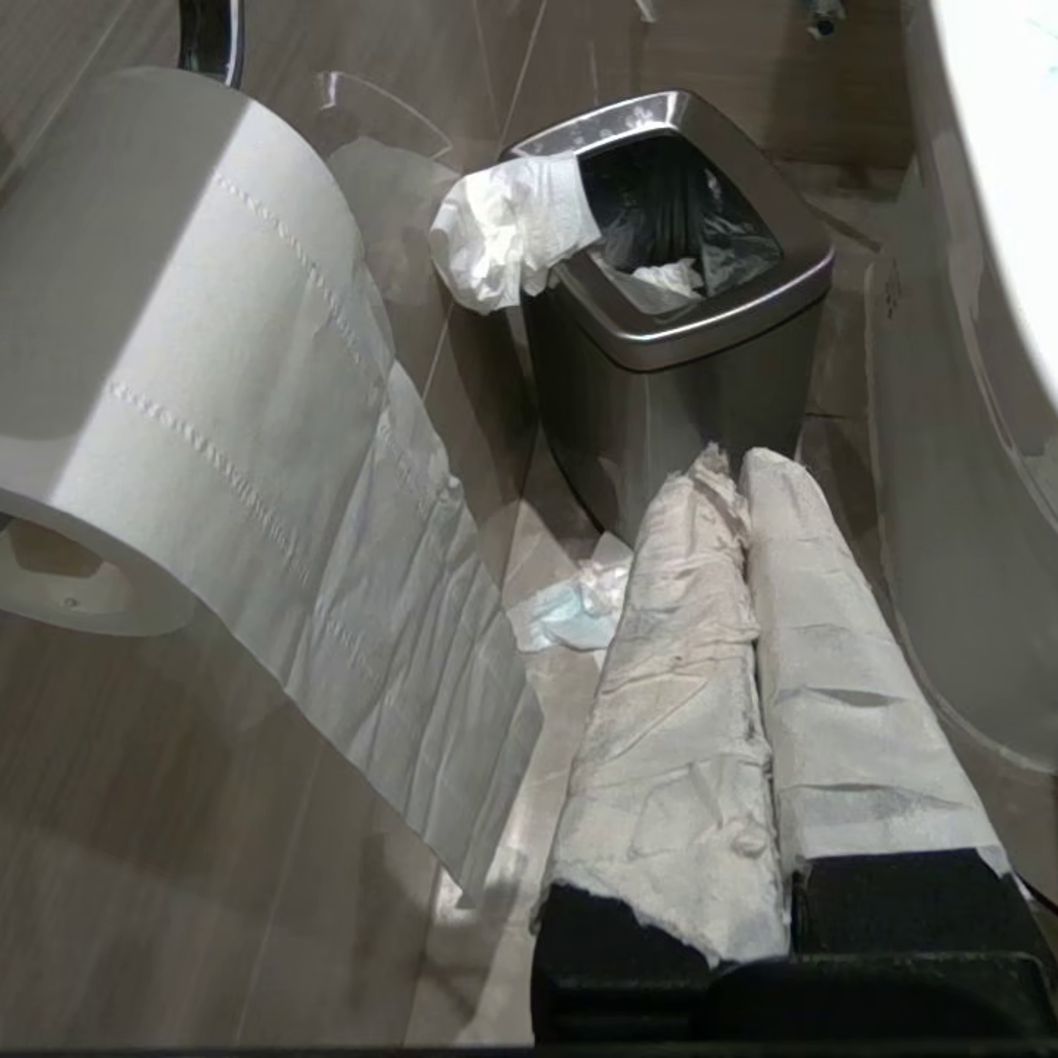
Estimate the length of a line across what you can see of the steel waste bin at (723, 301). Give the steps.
True size ≈ 21.5 cm
Edges: (526, 332), (831, 285)
Size in the image = √((831 − 526)² + (332 − 285)²) = 309 px
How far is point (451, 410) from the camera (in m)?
0.657
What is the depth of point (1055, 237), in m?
0.470
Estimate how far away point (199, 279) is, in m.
0.178
